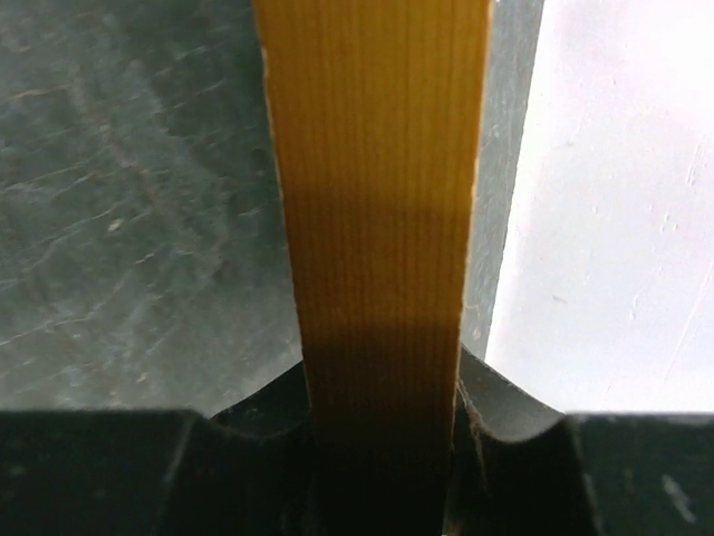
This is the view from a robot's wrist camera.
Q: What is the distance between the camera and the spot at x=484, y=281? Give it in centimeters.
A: 60 cm
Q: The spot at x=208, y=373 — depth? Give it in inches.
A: 10 in
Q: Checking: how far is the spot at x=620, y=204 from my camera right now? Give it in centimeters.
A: 54 cm
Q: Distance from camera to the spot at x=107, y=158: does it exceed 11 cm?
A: yes
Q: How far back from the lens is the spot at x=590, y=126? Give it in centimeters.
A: 53 cm
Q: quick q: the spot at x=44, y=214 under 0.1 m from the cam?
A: no
